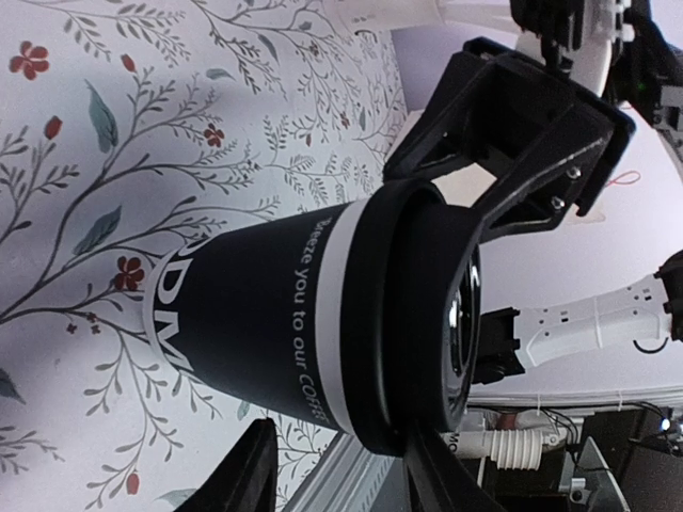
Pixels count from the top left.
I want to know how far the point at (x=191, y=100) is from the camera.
around 7 inches

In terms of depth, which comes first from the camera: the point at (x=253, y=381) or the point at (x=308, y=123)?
the point at (x=253, y=381)

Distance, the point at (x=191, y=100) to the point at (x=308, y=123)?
around 5 inches

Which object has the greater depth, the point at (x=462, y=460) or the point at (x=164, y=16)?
the point at (x=462, y=460)

